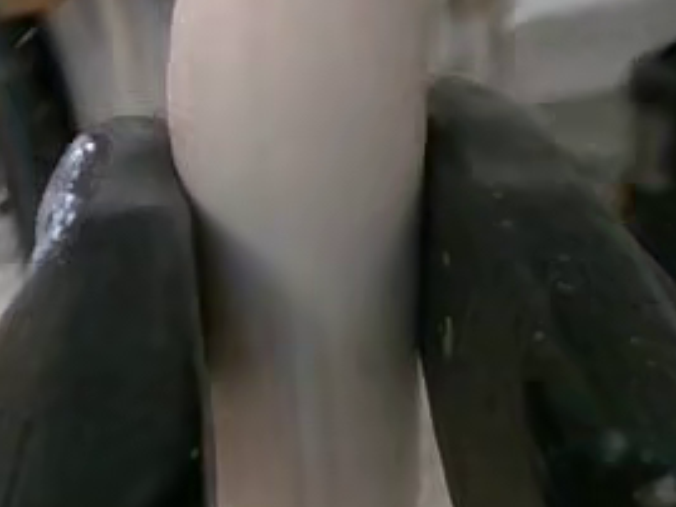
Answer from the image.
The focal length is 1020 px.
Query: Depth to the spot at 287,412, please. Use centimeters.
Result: 9 centimeters.
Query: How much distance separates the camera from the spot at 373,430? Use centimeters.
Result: 9 centimeters.
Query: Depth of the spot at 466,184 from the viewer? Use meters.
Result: 0.08 meters.
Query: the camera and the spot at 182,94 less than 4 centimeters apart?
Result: No.
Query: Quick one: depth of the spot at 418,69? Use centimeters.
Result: 8 centimeters.
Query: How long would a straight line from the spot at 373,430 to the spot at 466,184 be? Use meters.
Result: 0.03 meters.
